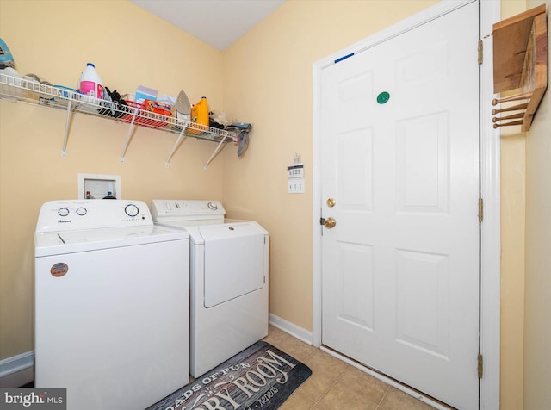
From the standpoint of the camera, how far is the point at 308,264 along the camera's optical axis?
5.85 feet

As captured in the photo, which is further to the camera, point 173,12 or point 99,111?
point 173,12

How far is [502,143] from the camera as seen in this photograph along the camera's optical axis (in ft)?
3.47

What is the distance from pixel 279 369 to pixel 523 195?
5.34ft

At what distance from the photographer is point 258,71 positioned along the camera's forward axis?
2139 mm

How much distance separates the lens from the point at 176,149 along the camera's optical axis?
7.13 feet

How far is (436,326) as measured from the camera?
1.24 m

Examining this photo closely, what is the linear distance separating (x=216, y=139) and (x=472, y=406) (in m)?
2.54

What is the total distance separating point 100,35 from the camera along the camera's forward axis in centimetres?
172

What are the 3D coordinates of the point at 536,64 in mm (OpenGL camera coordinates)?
(767, 413, -669)

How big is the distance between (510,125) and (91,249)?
1895 mm

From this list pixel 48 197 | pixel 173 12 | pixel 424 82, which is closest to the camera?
pixel 424 82

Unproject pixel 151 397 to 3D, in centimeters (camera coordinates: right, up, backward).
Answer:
(-67, -104, -123)

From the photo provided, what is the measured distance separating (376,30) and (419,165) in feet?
2.95

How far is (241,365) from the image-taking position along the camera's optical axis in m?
1.53

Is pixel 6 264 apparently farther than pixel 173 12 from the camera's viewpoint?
No

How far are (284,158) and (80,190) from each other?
1.54m

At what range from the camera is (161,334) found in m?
1.27

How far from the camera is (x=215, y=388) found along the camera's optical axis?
134 centimetres

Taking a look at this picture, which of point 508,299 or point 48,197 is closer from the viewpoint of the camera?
point 508,299

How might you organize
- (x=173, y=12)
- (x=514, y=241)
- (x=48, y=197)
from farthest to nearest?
(x=173, y=12) > (x=48, y=197) > (x=514, y=241)

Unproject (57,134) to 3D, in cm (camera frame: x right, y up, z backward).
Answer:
(-151, 48, -157)

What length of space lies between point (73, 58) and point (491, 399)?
3176mm
